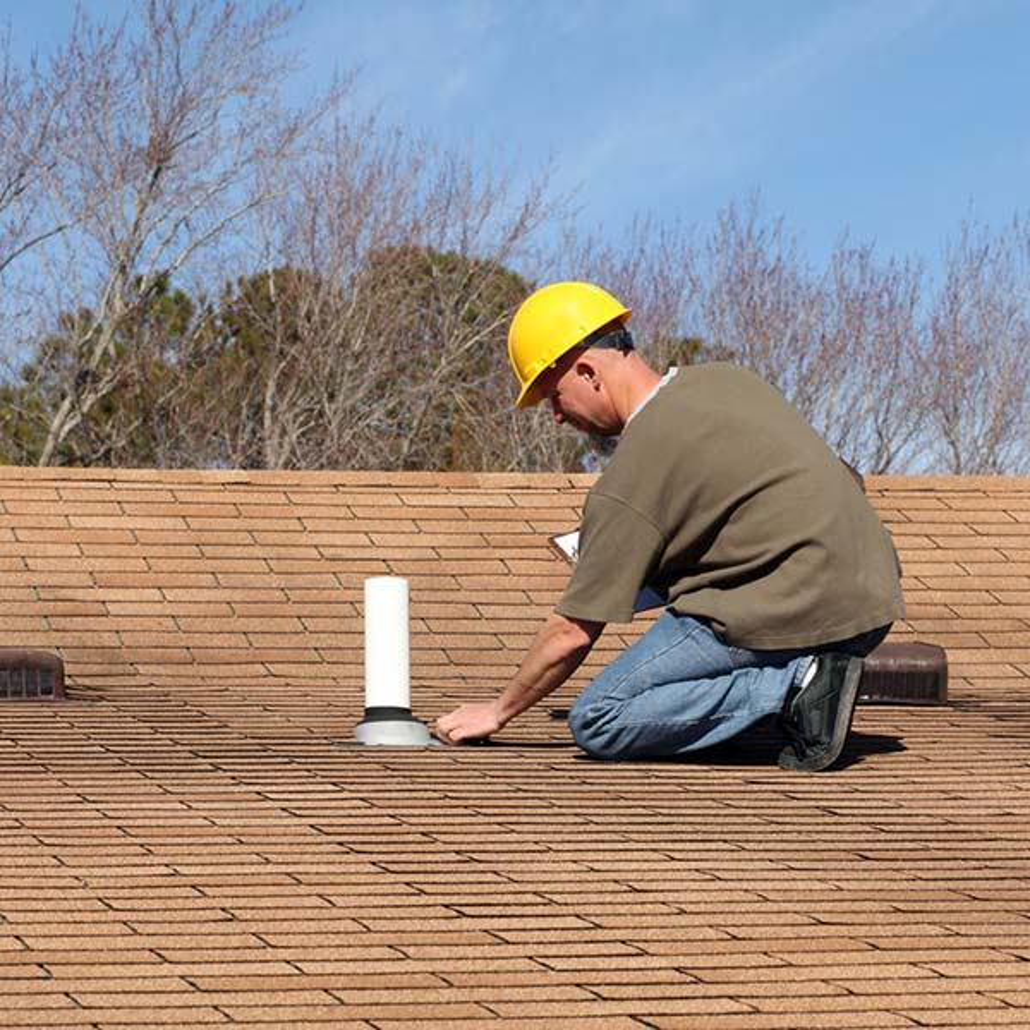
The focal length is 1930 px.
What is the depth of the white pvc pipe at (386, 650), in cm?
543.4
